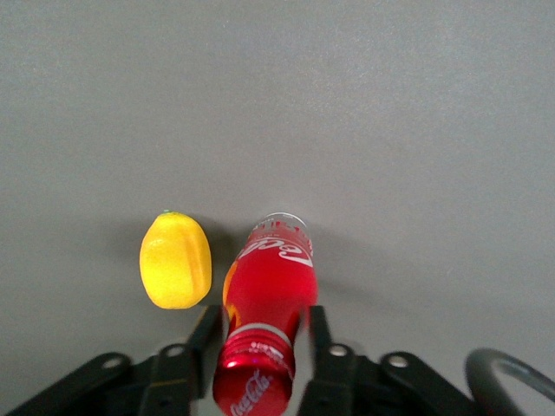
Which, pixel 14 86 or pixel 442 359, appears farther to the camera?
pixel 442 359

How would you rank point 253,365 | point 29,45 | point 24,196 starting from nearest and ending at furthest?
point 253,365, point 29,45, point 24,196

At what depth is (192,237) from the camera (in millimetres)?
250

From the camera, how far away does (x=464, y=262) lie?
280 mm

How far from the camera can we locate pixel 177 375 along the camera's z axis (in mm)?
94

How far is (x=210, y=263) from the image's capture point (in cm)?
26.7

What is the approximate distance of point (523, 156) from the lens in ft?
0.87

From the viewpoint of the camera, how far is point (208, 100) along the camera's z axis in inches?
10.34

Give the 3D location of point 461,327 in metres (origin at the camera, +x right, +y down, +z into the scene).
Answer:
(0.158, 0.104, 0.290)

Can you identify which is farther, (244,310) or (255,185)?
(255,185)

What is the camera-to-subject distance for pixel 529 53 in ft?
0.82

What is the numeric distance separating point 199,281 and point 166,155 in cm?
10.4

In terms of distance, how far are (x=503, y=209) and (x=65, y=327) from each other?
0.39 metres

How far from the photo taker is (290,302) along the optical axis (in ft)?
0.47

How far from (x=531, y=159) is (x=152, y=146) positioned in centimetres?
30.4

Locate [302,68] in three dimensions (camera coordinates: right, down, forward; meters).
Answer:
(0.016, -0.108, 0.257)

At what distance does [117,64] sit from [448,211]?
29.0cm

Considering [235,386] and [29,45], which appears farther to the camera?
[29,45]

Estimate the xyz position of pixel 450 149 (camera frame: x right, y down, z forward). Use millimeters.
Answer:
(135, -47, 265)

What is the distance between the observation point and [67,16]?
254 millimetres

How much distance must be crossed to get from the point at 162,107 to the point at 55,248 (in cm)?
15.5

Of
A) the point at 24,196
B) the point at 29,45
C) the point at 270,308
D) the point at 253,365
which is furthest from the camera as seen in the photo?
the point at 24,196

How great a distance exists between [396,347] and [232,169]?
212mm
